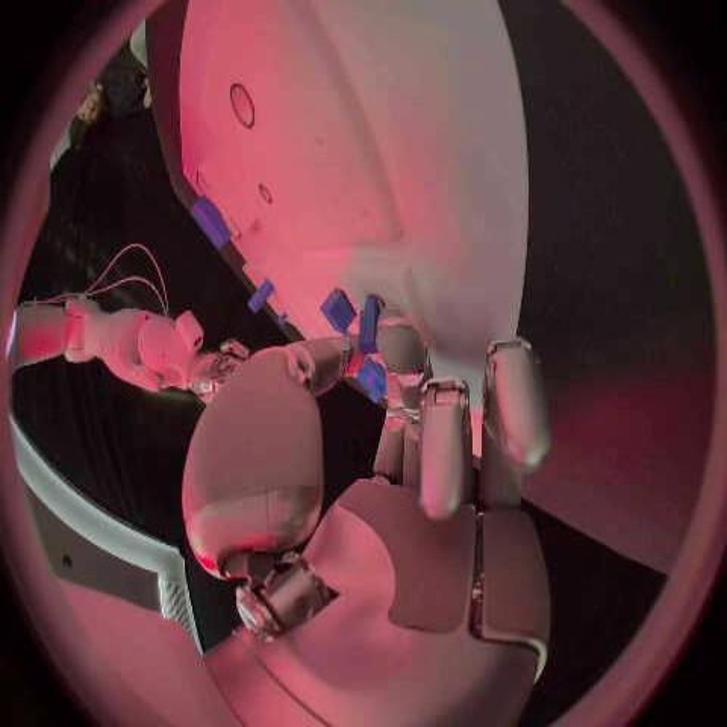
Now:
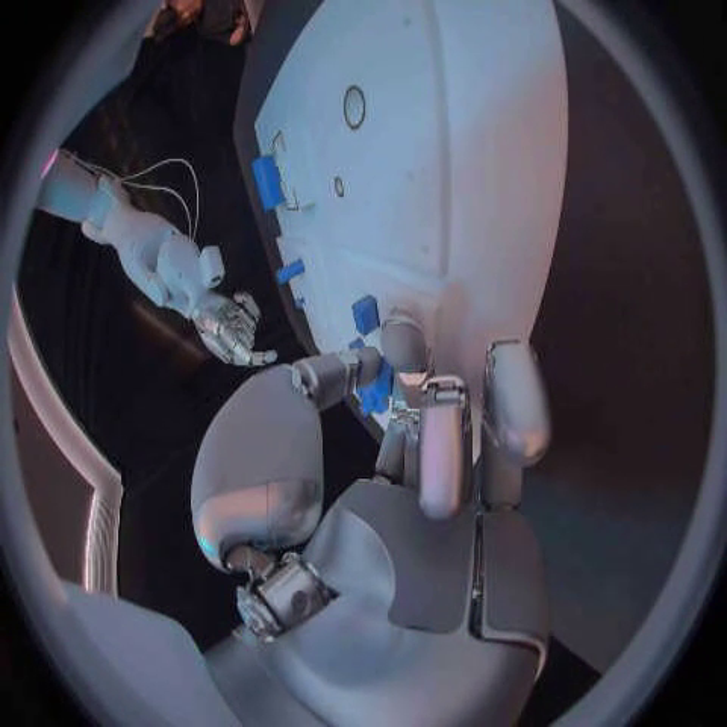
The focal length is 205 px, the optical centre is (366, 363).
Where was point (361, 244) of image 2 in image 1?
[308, 240]
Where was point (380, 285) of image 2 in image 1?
[342, 272]
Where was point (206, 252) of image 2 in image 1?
[180, 320]
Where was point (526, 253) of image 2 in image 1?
[486, 162]
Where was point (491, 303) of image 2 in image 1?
[462, 243]
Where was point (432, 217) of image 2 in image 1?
[359, 175]
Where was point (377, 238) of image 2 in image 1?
[319, 226]
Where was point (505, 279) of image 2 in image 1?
[469, 207]
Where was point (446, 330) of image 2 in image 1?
[422, 293]
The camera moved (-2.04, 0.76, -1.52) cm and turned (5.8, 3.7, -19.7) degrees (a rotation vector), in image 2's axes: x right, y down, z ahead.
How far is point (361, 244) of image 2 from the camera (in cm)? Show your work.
Same point in image 1: (308, 240)
Lens distortion: too large to triangulate
Estimated depth ≈ 14.3 cm
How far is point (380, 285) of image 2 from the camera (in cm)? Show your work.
Same point in image 1: (342, 272)
Lens distortion: too large to triangulate
Estimated depth ≈ 14.7 cm
